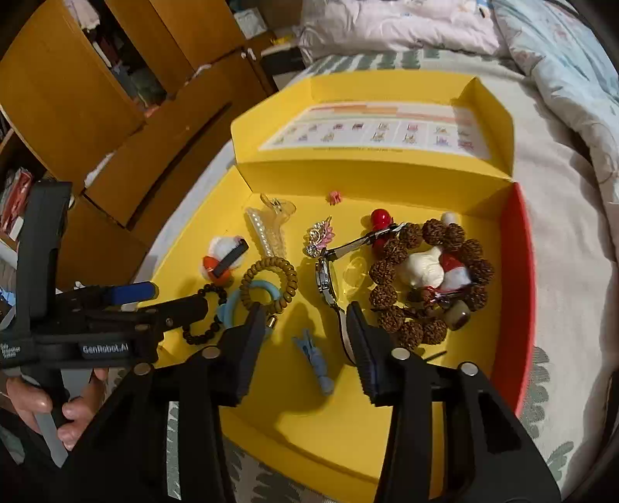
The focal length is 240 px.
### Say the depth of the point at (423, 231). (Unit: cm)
Around 16 cm.

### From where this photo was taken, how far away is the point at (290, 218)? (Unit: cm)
Maybe 27 cm.

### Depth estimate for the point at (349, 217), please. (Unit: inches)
Roughly 10 in.

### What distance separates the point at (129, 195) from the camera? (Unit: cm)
It's about 68 cm away.

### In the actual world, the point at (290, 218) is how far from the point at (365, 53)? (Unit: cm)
I get 64 cm.

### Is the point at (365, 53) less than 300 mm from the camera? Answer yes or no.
No.

